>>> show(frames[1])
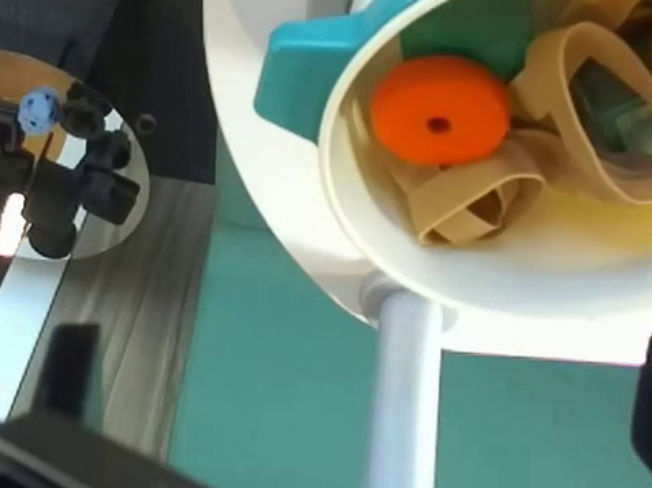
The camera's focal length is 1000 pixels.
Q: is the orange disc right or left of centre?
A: Right.
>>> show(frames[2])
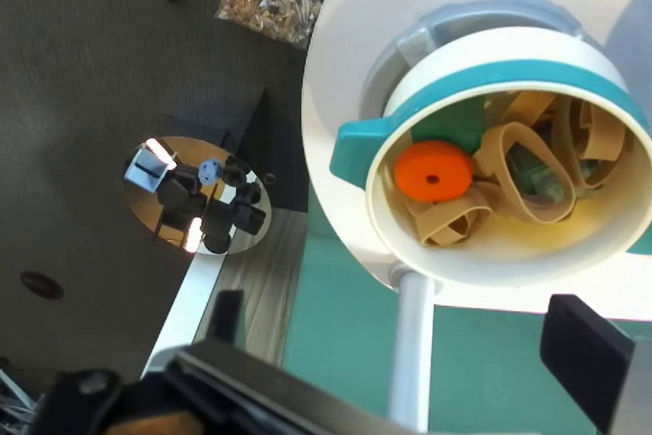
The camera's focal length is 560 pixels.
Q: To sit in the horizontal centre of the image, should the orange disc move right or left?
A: Left.
